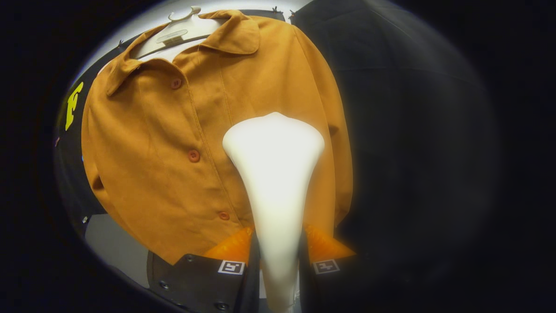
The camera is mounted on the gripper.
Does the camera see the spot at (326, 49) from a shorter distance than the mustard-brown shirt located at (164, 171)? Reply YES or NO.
NO.
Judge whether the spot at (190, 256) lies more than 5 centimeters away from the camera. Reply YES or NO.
YES.
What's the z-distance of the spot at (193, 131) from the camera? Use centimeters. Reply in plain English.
Its depth is about 14.9 centimeters.
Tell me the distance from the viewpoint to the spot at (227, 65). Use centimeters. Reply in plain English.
The spot at (227, 65) sits about 14.7 centimeters away.
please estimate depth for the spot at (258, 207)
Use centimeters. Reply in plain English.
The depth is 11.0 centimeters.
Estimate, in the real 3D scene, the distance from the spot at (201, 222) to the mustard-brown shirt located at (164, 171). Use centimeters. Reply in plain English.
Close to 9.1 centimeters.
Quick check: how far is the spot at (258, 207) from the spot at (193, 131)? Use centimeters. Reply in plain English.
I get 11.6 centimeters.
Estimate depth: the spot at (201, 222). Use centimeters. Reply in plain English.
17.3 centimeters or so.
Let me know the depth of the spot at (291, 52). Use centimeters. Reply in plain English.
Maybe 17.2 centimeters.
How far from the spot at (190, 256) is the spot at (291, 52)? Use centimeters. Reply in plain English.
Roughly 27.3 centimeters in a straight line.
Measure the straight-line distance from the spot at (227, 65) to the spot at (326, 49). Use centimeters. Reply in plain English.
Best guess: 73.5 centimeters.
